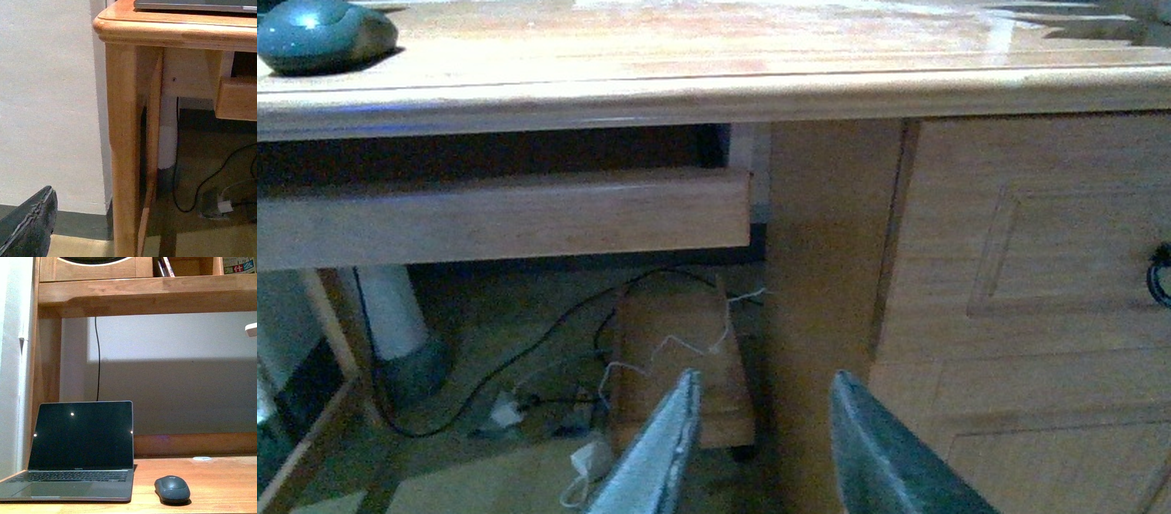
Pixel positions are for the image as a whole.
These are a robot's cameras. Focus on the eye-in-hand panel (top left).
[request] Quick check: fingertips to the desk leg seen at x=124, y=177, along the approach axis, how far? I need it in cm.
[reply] Approx. 28.1 cm.
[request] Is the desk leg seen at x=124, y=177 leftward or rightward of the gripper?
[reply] Left, as far as I can tell.
